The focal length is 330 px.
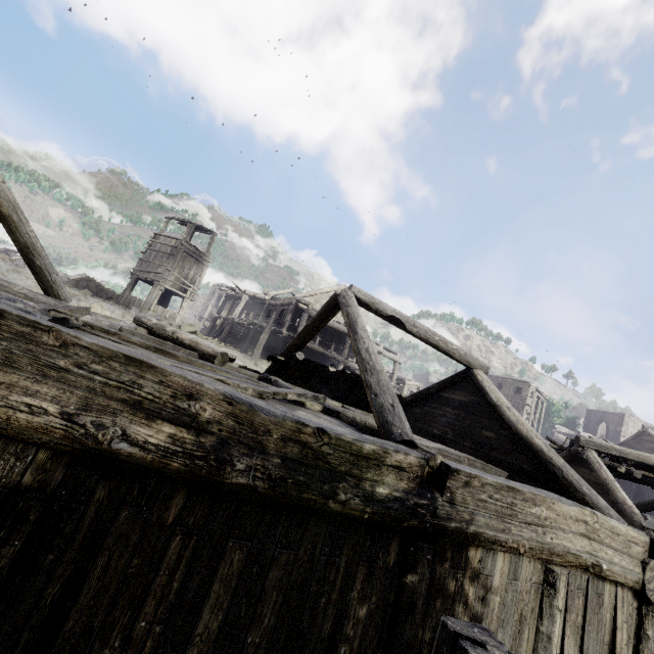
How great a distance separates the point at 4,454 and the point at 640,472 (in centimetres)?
1665

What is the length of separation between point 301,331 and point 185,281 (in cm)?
2033

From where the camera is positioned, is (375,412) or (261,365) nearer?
(375,412)

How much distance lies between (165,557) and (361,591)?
2.00m

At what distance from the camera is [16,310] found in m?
2.71

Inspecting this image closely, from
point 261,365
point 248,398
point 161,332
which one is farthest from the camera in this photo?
point 261,365

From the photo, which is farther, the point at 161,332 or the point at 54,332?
the point at 161,332

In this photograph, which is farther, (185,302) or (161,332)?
(185,302)

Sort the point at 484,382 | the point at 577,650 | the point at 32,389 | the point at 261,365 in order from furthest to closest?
1. the point at 261,365
2. the point at 484,382
3. the point at 577,650
4. the point at 32,389

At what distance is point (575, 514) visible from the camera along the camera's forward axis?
475cm

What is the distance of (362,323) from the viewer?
710 cm

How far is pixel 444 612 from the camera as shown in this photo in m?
3.74

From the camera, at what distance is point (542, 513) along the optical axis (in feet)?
14.6

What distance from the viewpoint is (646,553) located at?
17.1ft

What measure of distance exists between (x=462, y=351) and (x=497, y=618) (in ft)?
22.0

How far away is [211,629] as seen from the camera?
9.27 feet

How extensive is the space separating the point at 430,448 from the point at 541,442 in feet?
9.07

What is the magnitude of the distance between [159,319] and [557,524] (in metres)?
20.6

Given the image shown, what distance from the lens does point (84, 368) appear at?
2592 millimetres

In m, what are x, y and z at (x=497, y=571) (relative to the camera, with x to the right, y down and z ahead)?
(2.13, 3.06, 4.09)

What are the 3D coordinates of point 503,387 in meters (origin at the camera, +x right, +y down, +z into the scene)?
(23.52, 8.11, 43.62)

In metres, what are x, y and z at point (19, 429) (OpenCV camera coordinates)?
(-2.20, 0.74, 2.34)

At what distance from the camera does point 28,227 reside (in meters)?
7.28
